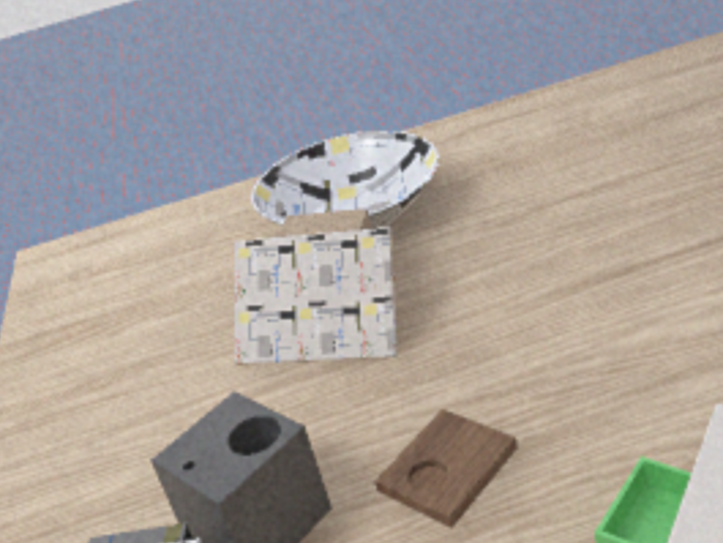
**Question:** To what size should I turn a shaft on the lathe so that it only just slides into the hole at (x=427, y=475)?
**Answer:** 2.8 cm

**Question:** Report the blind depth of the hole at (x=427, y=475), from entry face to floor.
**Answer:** 0.6 cm

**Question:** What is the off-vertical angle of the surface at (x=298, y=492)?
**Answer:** 0 degrees

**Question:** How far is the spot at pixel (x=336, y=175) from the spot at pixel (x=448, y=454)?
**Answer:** 46.1 cm

